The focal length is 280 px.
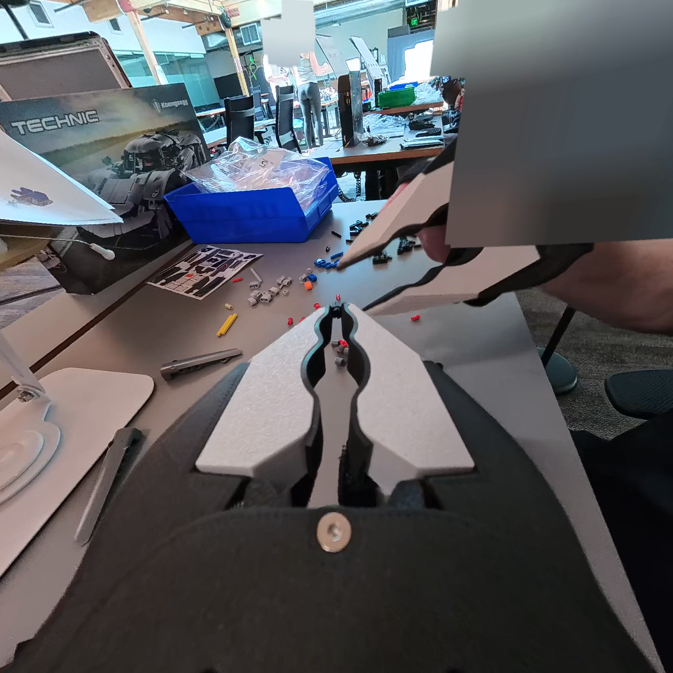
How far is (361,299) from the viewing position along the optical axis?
0.38m

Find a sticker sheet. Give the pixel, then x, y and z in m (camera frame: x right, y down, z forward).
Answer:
[207, 269], at (-0.234, -0.121, 0.512)

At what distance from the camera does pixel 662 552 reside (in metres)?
0.20

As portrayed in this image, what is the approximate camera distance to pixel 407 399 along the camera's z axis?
8.0 centimetres

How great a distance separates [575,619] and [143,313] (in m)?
0.52

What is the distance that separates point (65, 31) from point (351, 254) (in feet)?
27.43

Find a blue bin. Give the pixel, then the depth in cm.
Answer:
(251, 215), 52.6 cm

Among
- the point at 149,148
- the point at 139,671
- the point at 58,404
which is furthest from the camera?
the point at 149,148

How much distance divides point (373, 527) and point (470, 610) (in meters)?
0.02

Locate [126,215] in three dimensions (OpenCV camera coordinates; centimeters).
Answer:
(-38.9, -22.5, 52.4)

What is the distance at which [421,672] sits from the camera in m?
0.04

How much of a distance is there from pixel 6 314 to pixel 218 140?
2.17m

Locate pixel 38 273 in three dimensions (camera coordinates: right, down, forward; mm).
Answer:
(-2842, -603, 2692)

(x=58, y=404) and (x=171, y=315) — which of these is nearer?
(x=58, y=404)

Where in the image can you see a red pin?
[338, 298]

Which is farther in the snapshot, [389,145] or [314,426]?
[389,145]

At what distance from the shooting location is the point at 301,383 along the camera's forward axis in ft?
0.28

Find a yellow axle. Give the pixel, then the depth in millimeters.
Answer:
[226, 324], 375 millimeters

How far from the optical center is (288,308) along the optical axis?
1.279ft

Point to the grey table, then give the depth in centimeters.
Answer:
(455,346), 29.6 centimeters

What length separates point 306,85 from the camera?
4.22 m

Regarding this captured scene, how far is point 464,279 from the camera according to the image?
154 mm
